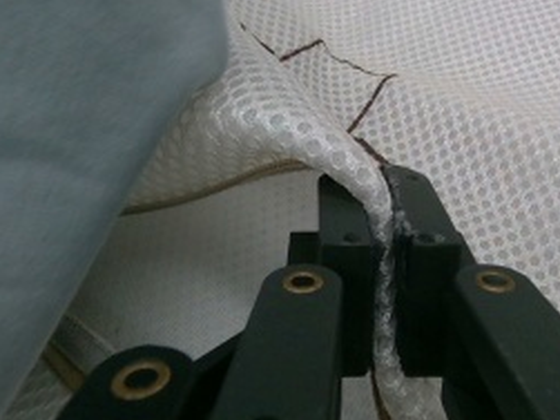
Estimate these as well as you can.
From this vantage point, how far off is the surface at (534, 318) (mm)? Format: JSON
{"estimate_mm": 61}
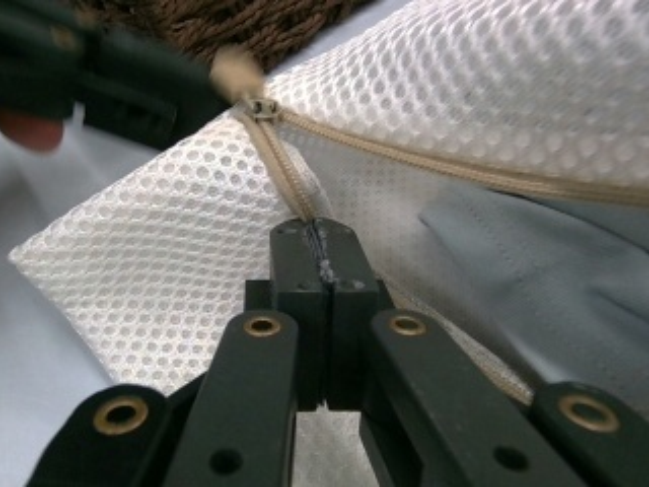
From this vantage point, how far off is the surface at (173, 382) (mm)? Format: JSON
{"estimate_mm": 103}
